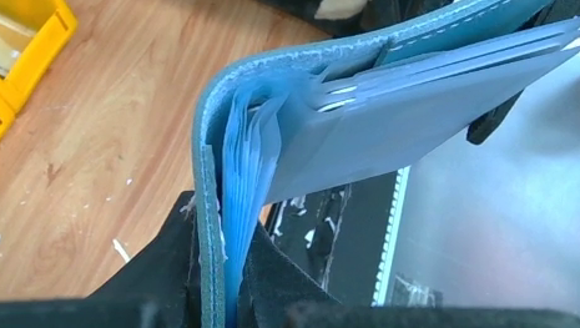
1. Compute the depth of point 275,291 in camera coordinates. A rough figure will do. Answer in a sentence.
The depth is 86 mm.
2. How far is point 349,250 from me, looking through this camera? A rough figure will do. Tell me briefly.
Looks like 561 mm.
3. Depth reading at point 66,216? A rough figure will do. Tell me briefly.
Around 460 mm.
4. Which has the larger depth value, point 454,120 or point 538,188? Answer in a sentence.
It would be point 538,188.
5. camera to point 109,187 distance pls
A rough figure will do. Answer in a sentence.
Point 109,187 sits about 487 mm away.
